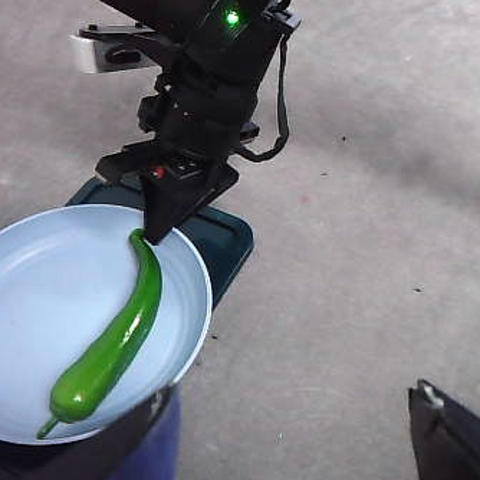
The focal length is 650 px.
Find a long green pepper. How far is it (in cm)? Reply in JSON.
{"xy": [79, 390], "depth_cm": 44.3}
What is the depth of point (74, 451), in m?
0.099
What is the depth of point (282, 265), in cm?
53.8
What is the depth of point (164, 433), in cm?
11.6
